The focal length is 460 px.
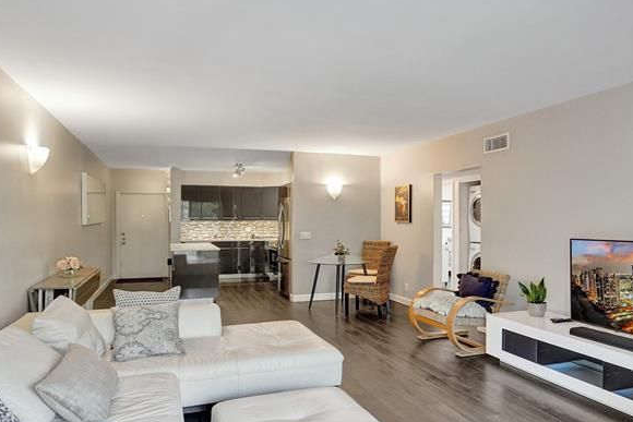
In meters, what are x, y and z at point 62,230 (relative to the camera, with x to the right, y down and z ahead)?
(-2.78, 0.22, 5.07)

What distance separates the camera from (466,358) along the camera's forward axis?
4.30m

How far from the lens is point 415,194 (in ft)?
21.7

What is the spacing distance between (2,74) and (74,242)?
9.43ft

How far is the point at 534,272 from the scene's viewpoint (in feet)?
14.6

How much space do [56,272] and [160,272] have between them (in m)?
5.76

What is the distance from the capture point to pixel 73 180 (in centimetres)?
582

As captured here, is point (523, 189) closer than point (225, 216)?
Yes

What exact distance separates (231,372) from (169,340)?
0.53 metres

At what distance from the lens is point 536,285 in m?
4.36

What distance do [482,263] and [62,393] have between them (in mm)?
4427

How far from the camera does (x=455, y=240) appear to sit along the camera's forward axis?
691cm

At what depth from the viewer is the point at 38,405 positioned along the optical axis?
197 centimetres

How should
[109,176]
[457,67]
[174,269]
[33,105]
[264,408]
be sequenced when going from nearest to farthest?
[264,408], [457,67], [33,105], [174,269], [109,176]

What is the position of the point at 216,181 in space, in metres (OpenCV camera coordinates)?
(-2.22, -0.65, 10.28)

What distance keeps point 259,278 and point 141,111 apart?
246 inches

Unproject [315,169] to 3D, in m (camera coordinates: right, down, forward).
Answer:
(0.00, -0.66, 7.38)

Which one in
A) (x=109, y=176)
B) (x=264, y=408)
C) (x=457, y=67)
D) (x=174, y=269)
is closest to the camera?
(x=264, y=408)

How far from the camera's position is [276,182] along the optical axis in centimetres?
1066

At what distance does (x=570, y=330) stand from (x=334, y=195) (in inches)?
173

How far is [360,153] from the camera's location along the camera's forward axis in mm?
7352

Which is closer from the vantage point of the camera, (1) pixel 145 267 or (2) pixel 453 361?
(2) pixel 453 361

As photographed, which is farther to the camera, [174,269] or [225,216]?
[225,216]
